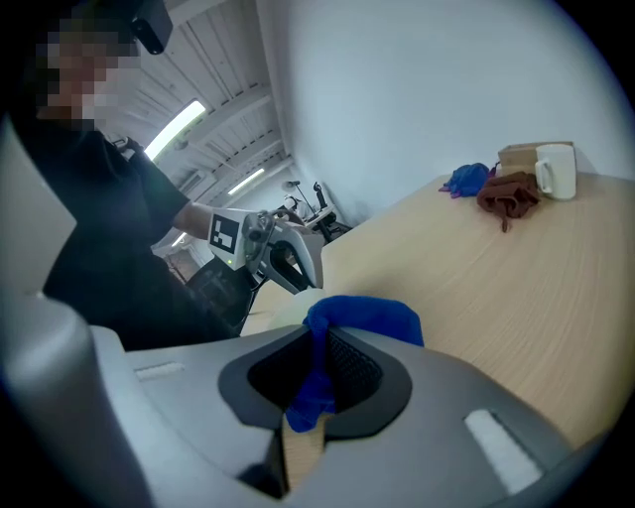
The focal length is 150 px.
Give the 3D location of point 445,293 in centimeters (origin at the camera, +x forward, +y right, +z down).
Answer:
(16.2, 17.1, 5.8)

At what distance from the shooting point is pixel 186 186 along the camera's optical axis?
3.32m

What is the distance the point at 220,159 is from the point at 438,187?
5.19m

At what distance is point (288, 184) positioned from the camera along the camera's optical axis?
1.63 metres

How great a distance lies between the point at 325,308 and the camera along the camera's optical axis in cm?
11.1

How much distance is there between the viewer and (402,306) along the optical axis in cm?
11.4

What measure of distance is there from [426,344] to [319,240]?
19.8cm

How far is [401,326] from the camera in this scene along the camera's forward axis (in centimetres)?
10.8

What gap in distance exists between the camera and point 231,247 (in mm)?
211

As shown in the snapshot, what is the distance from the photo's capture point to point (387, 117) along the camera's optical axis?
2.219 ft

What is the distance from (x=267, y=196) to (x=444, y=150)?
5336mm

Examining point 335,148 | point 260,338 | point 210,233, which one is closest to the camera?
point 260,338

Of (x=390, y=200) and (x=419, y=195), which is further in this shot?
(x=390, y=200)

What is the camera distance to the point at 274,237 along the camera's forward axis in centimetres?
21.6

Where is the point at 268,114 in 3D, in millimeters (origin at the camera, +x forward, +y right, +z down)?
(3026, -1324, -3578)

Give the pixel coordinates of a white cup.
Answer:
[556, 171]

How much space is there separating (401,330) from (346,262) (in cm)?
29.8

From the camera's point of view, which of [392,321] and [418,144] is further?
[418,144]

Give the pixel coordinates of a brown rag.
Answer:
(509, 193)
